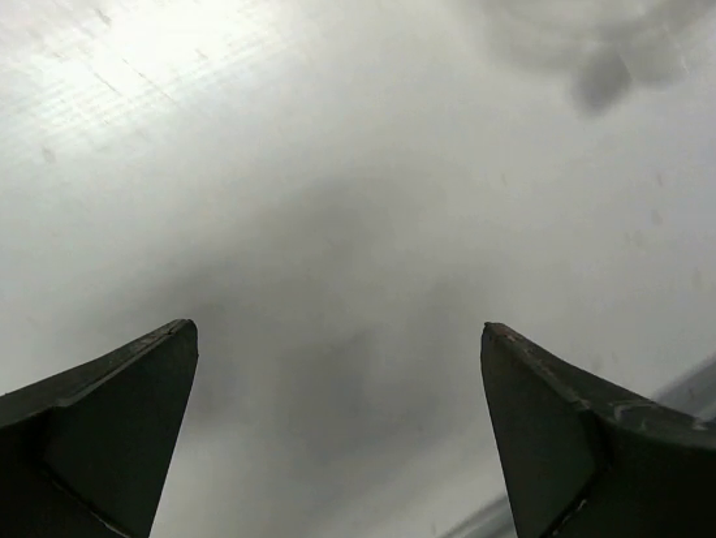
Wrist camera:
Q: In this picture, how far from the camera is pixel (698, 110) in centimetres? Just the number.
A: 27.2
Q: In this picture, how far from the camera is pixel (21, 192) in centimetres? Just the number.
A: 18.9
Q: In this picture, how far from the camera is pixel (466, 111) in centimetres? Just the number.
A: 23.4
